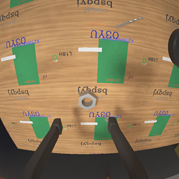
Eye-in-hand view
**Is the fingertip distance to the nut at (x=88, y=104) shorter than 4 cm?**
no

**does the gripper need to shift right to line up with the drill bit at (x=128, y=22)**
yes

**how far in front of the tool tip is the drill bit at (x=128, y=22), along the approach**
approximately 7 cm

